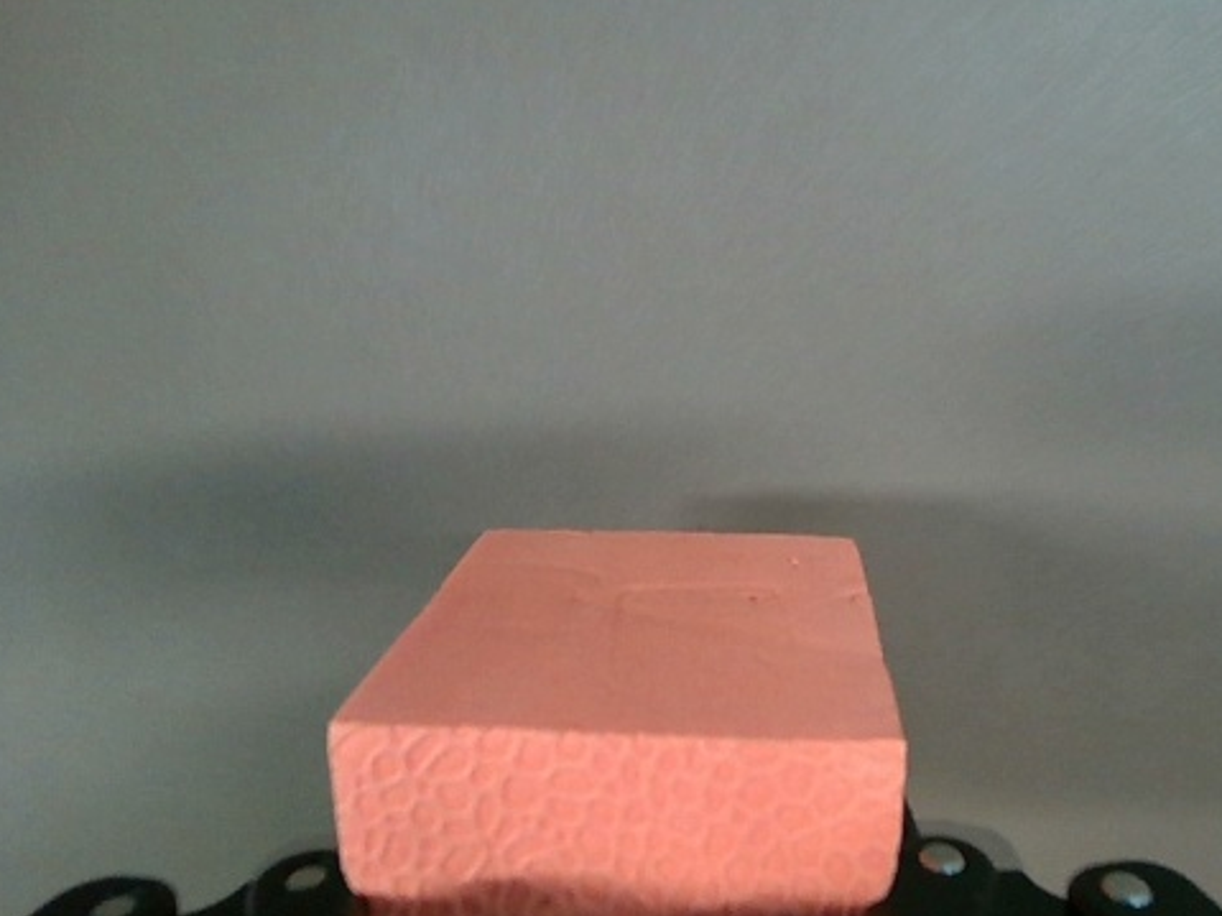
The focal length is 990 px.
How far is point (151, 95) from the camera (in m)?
0.21
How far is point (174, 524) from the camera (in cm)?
22.6
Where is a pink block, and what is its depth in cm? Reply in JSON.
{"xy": [641, 718], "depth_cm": 10.1}
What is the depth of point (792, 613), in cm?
12.7
